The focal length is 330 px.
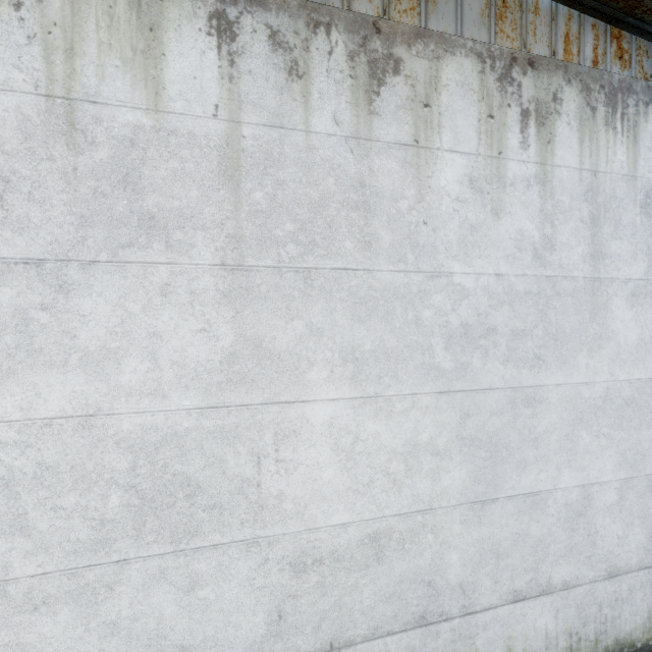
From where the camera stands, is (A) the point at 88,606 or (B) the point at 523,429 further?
(B) the point at 523,429

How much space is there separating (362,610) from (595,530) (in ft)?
10.8

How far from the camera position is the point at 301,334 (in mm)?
3330

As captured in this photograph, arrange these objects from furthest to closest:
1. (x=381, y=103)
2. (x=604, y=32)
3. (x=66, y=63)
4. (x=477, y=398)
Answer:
(x=604, y=32) > (x=477, y=398) > (x=381, y=103) > (x=66, y=63)

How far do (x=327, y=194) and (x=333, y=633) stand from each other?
4630mm

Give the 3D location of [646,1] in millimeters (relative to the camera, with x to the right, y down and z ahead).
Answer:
(3866, -3915, 3934)

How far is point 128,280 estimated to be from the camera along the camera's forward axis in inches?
116

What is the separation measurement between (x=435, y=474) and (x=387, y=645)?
1.94 metres

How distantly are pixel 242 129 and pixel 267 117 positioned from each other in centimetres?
28

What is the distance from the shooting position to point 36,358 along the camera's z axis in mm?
2779

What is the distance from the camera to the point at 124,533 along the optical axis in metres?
2.96

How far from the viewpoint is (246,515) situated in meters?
3.22

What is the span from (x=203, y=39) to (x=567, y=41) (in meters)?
4.41

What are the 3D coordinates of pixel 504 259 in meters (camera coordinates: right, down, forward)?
(2.15, -0.80, 3.91)

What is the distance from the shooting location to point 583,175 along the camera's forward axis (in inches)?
165

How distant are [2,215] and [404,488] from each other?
459 cm

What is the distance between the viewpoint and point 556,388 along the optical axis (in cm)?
413

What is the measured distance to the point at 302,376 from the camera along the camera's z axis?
334cm

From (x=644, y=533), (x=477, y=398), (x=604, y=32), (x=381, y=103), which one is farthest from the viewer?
(x=644, y=533)

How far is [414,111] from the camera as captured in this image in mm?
3598

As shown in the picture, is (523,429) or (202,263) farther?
(523,429)

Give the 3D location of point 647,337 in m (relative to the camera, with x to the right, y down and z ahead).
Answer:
(4.44, 0.16, 4.50)

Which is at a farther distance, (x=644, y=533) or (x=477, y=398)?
(x=644, y=533)
